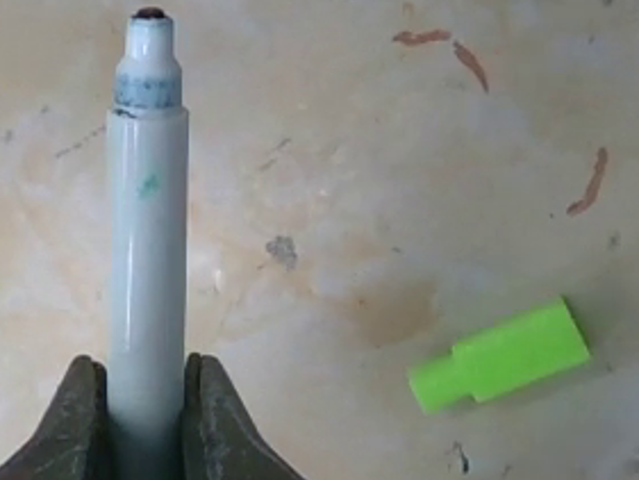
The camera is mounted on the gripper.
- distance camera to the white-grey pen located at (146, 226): 4.3 in
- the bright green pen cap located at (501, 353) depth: 8.0 in
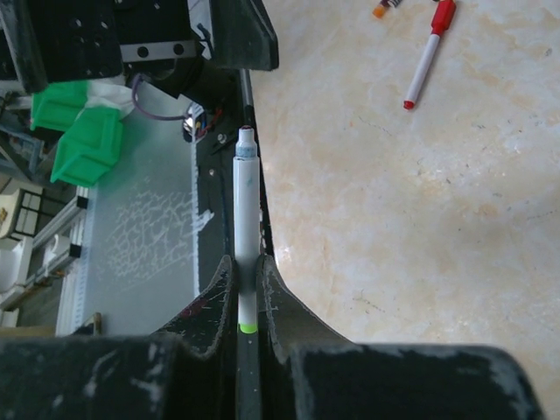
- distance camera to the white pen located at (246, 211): 5.2 in
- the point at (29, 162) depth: 137.7 in
